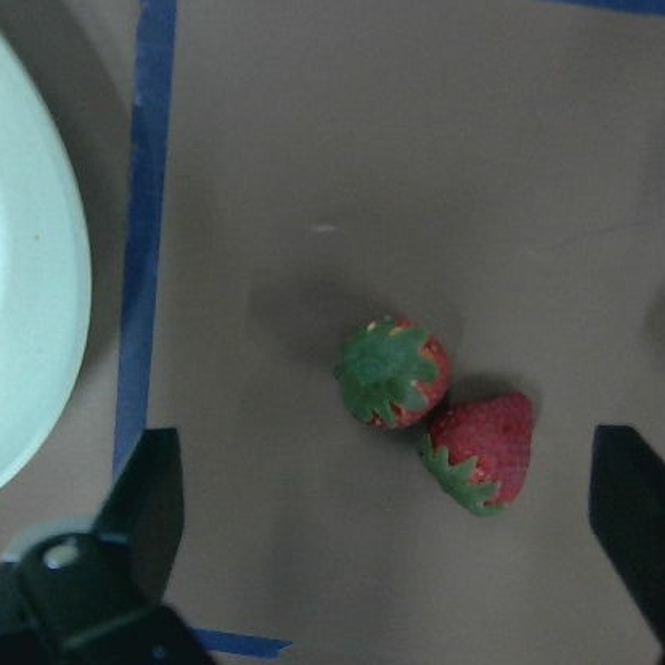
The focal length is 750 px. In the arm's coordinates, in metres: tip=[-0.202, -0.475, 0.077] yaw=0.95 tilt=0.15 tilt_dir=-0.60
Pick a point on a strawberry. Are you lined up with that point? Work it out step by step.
Strawberry: pixel (476, 444)
Spot straight below the gripper: (377, 371)
Error right in the image ~ 0.027 m
Error up in the image ~ -0.022 m
Image right, in the arm's axes = (cos(yaw), sin(yaw)) = (cos(0.95), sin(0.95)) = (0.582, 0.813)
Image up, in the arm's axes = (-sin(yaw), cos(yaw)) = (-0.813, 0.582)
Move = error right * image right + error up * image up = 0.027 * (0.582, 0.813) + (-0.022) * (-0.813, 0.582) = (0.034, 0.009) m
Goal = tip + move = (-0.202, -0.475) + (0.034, 0.009) = (-0.168, -0.466) m
Length of the move = sqrt(0.034**2 + 0.009**2) = 0.035 m
Lined up (within 0.02 m)? 0.035 >= 0.02, so no
